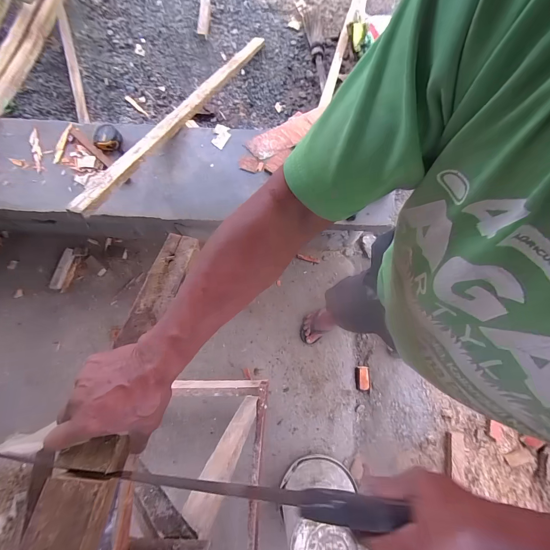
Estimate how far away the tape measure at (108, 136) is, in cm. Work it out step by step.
Opposite edges: (93, 138), (122, 138)
Actual size ≈ 10.0 cm
Size in pixels = 122 − 93 = 29 px
Focal length ≈ 280 px
Depth = focal length × actual size ÷ size in pixels = 280 × 10.0 ÷ 29 = 96.6 cm
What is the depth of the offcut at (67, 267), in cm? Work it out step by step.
Opposite edges: (78, 247), (55, 291)
Actual size ≈ 23.2 cm
Size in pixels = √((78 − 55)² + (291 − 247)²) = 50 px
Depth = focal length × actual size ÷ size in pixels = 280 × 23.2 ÷ 50 = 129.9 cm
